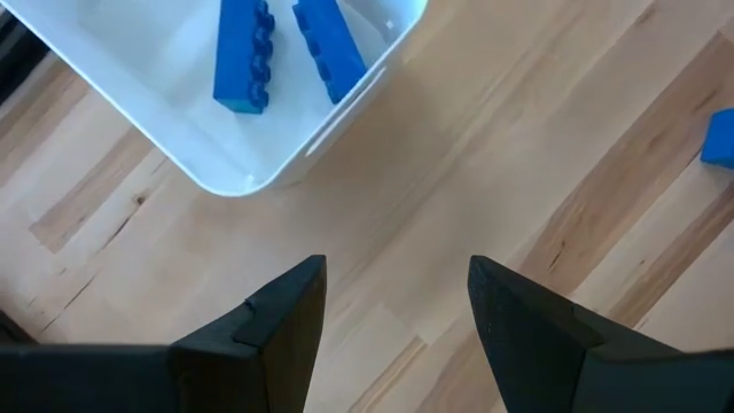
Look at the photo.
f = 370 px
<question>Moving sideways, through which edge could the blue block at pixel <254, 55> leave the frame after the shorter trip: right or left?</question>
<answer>Left</answer>
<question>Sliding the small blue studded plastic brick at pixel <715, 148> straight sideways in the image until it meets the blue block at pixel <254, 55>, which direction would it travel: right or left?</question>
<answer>Left</answer>
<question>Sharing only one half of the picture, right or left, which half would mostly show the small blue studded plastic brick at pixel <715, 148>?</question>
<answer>Right</answer>
